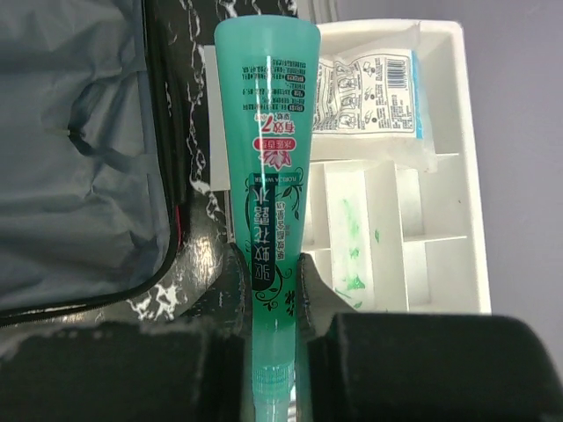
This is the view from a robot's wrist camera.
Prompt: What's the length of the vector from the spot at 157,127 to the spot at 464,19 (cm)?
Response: I'd say 31.7 cm.

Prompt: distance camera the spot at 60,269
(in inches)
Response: Looks like 14.9 in.

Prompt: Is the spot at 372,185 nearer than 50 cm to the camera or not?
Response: Yep.

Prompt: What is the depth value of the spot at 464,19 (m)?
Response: That's 0.313 m.

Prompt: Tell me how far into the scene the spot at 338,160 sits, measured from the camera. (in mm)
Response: Around 249 mm.

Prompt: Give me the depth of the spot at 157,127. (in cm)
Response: Around 36.4 cm.

